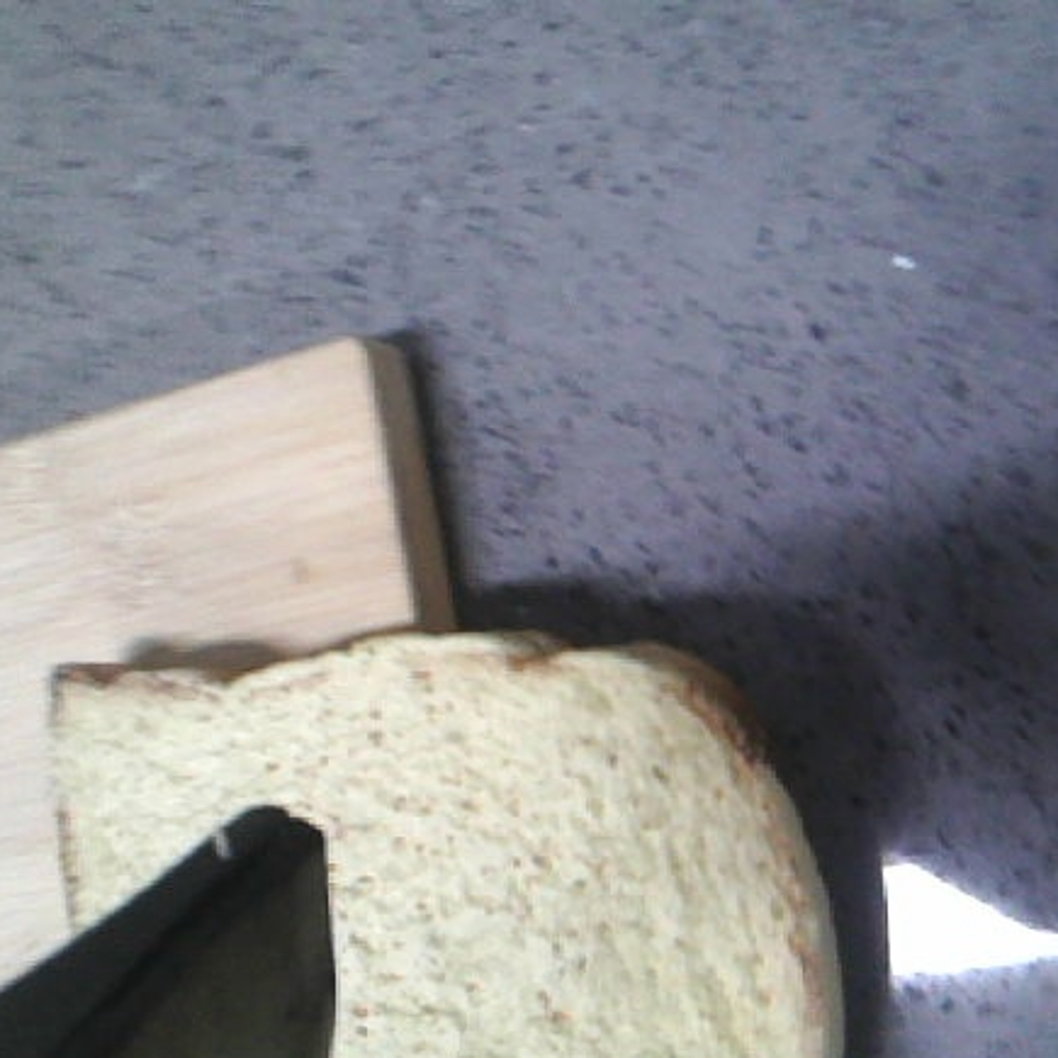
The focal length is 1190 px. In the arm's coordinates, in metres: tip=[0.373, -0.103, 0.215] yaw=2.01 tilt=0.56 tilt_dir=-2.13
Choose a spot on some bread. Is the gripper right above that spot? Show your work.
Bread: pixel (589, 978)
Spot straight below the gripper: (886, 786)
Gap right in the image ≈ -0.044 m
Gap up in the image ≈ -0.028 m
Image right, in the arm's axes = (cos(yaw), sin(yaw)) = (cos(2.01), sin(2.01)) = (-0.425, 0.905)
Image up, in the arm's axes = (-sin(yaw), cos(yaw)) = (-0.905, -0.425)
Move = gap right * image right + gap up * image up = -0.044 * (-0.425, 0.905) + (-0.028) * (-0.905, -0.425) = (0.044, -0.028) m
Target = tip + move = (0.373, -0.103) + (0.044, -0.028) = (0.417, -0.131) m
Distance to move = sqrt(0.044^2 + (-0.028)^2) = 0.052 m
Lined up (within 0.02 m)? 0.052 >= 0.02, so no
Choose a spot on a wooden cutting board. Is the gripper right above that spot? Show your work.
Wooden cutting board: pixel (249, 511)
Spot straight below the gripper: (886, 786)
Gap right in the image ≈ -0.121 m
Gap up in the image ≈ 0.056 m
Image right, in the arm's axes = (cos(yaw), sin(yaw)) = (cos(2.01), sin(2.01)) = (-0.425, 0.905)
Image up, in the arm's axes = (-sin(yaw), cos(yaw)) = (-0.905, -0.425)
Move = gap right * image right + gap up * image up = -0.121 * (-0.425, 0.905) + 0.056 * (-0.905, -0.425) = (0.001, -0.133) m
Target = tip + move = (0.373, -0.103) + (0.001, -0.133) = (0.374, -0.236) m
Distance to move = sqrt(0.001^2 + (-0.133)^2) = 0.133 m
Lined up (within 0.02 m)? 0.133 >= 0.02, so no
